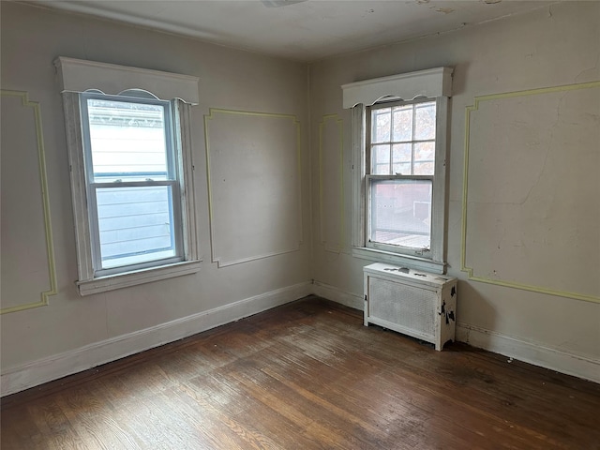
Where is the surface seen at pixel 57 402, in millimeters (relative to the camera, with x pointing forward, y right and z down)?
(2574, -1588, 1164)

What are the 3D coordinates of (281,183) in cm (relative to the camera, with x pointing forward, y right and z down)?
(420, -20, -45)

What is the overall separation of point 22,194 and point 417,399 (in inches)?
116

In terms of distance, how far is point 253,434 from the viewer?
2.25 meters

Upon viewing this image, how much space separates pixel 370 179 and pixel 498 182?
1201 millimetres

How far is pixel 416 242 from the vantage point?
3646mm

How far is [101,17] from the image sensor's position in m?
2.83

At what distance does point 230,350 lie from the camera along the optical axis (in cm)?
329

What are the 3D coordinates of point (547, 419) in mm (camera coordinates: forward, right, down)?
(2332, 1472, 1155)

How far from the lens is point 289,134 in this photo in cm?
421

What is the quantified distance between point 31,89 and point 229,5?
1434 millimetres

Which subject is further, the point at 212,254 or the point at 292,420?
the point at 212,254

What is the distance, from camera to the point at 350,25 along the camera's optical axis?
308cm

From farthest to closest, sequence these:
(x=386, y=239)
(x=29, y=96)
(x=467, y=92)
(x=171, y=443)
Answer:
(x=386, y=239) > (x=467, y=92) > (x=29, y=96) > (x=171, y=443)

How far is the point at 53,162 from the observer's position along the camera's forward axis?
2742 mm

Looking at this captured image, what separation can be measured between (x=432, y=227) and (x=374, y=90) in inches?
53.4

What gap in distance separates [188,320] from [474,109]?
301 cm

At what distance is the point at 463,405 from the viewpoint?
2482 millimetres

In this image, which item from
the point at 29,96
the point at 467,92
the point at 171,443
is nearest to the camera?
the point at 171,443

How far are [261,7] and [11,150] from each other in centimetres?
190

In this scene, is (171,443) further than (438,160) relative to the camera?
No

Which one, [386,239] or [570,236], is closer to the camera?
[570,236]

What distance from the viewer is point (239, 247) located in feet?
12.8
